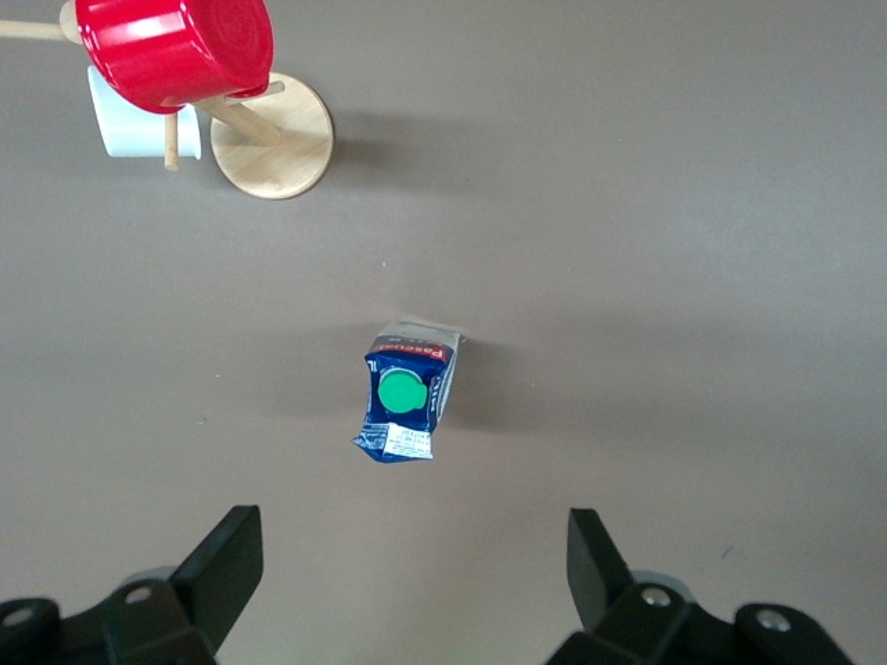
Laterally, the green cap near x=402, y=388 lies away from the gripper tips by 2.4 centimetres left.
In the wrist camera image, the vertical offset of the green cap near x=402, y=388 from the gripper's pointing line is 0.4 centimetres up.
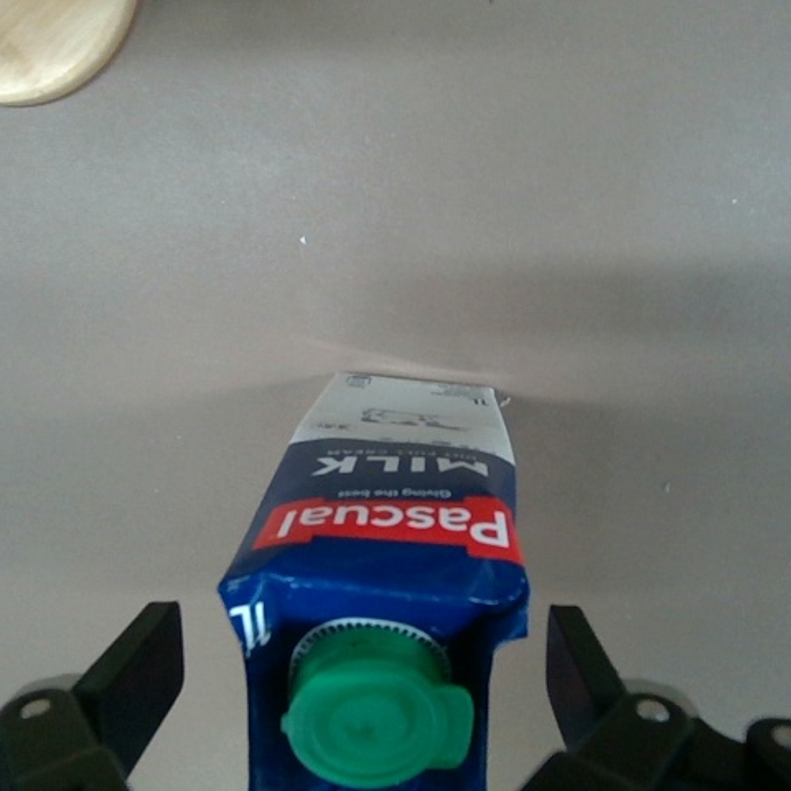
Laterally, the green cap near x=374, y=717 lies away from the gripper tips by 0.5 centimetres right.
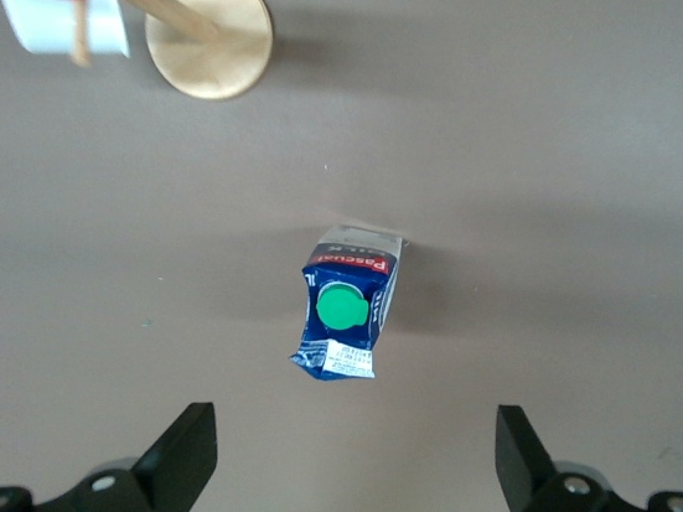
Laterally, the green cap near x=341, y=308 lies away from the gripper tips by 2.1 centimetres left.
